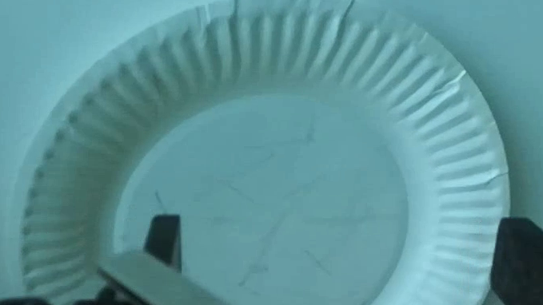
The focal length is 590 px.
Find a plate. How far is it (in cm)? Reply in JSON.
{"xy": [281, 118], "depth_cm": 25.6}
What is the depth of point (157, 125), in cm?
24.8
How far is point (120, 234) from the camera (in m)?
0.27
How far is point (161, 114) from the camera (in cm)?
24.5
